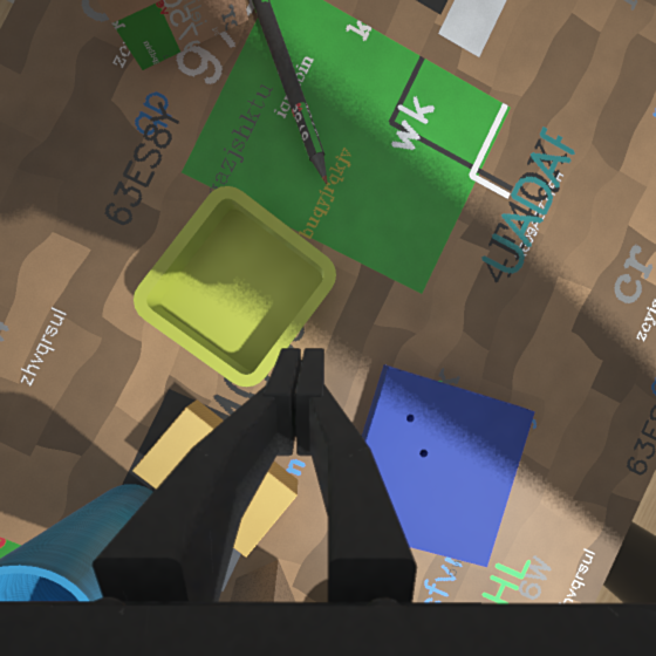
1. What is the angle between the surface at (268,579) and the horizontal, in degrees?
90 degrees
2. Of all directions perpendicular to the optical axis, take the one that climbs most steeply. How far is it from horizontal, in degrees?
4 degrees
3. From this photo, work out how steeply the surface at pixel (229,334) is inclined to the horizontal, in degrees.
0 degrees
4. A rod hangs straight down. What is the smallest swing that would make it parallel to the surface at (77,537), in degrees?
7 degrees
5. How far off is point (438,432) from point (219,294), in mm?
165mm
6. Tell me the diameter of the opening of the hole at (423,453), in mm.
6mm
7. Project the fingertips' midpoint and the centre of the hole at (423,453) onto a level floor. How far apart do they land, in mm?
100mm
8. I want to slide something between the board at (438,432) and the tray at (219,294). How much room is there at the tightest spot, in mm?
58mm
